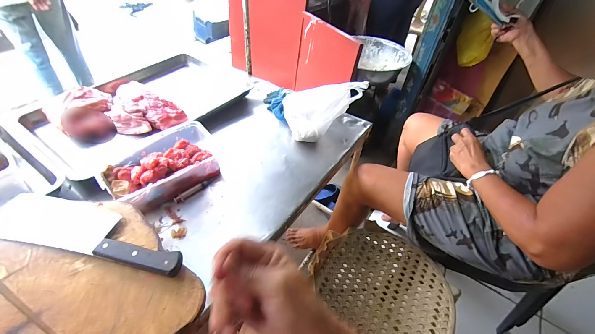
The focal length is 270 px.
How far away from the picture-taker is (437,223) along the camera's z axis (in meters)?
0.692

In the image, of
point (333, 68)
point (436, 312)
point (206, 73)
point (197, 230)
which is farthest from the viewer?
point (333, 68)

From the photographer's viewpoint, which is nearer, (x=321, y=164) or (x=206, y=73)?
(x=321, y=164)

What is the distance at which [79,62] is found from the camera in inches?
71.52

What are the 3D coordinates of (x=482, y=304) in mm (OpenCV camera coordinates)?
(758, 565, 1110)

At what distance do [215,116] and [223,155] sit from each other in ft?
0.537

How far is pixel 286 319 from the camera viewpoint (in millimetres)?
233

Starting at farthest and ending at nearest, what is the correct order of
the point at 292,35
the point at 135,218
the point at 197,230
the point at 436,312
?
the point at 292,35, the point at 436,312, the point at 197,230, the point at 135,218

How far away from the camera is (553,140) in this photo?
1.820 feet

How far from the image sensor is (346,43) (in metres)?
1.239

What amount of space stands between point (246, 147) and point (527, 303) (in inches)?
42.99

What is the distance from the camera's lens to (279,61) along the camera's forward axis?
174.0cm

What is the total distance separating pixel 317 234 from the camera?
43.11 inches

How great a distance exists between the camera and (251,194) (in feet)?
2.166

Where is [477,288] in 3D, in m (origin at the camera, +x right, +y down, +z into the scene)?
(0.753, 0.508, 1.136)

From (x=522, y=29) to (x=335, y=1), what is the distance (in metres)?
1.067

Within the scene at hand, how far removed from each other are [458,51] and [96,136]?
156.6 cm

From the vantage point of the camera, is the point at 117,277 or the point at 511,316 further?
the point at 511,316

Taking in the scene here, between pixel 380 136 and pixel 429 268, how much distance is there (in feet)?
3.612

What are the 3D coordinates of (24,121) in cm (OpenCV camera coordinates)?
(-74.6, -12.6, 74.1)

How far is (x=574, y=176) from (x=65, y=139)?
1203mm

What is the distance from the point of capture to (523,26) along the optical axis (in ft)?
2.675
